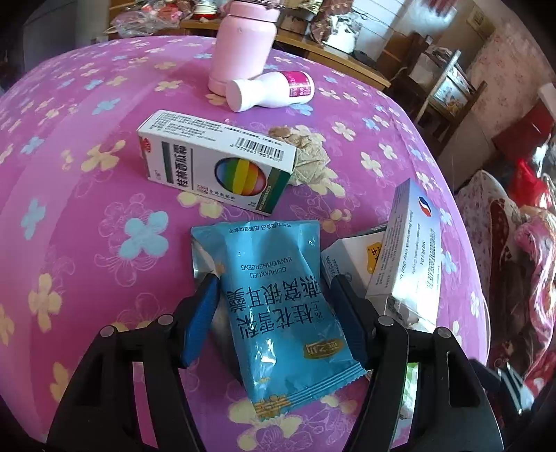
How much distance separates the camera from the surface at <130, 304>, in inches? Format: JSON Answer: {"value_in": 4.0}
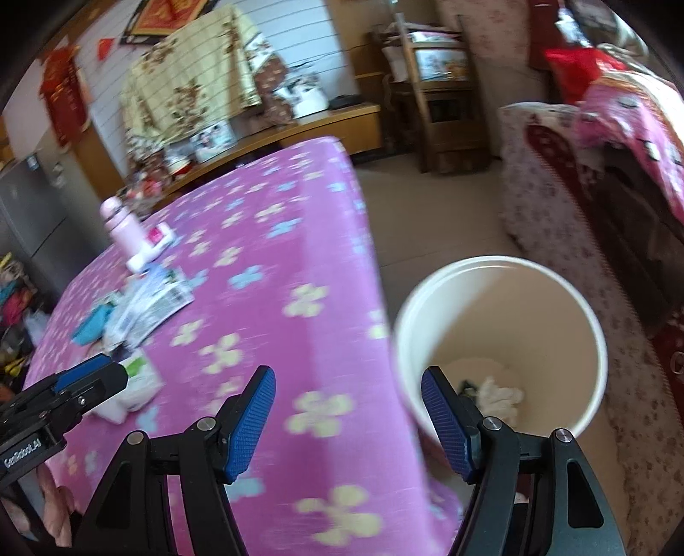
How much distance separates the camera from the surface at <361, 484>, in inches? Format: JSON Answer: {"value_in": 5.2}
